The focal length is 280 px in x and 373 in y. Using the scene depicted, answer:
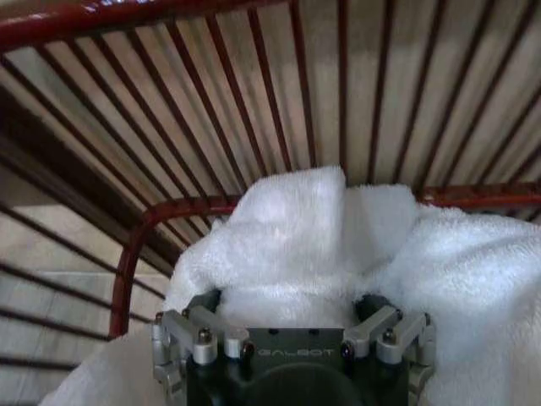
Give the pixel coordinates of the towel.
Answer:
(295, 229)

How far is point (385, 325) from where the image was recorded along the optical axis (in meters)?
0.142
